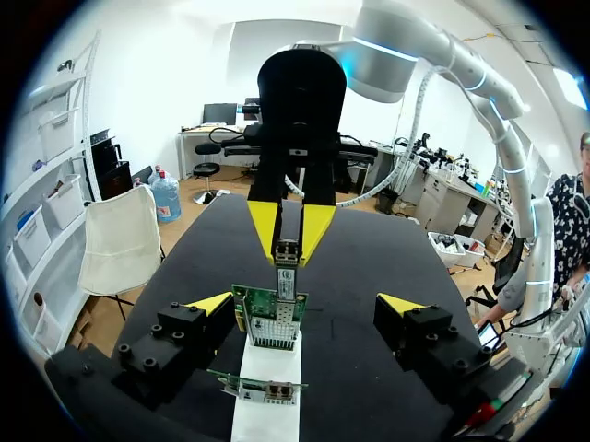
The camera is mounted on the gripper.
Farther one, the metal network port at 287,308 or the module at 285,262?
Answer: metal network port
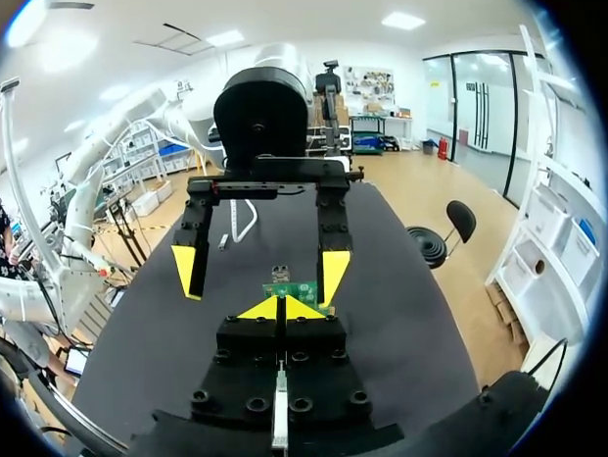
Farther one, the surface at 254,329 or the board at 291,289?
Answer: board at 291,289
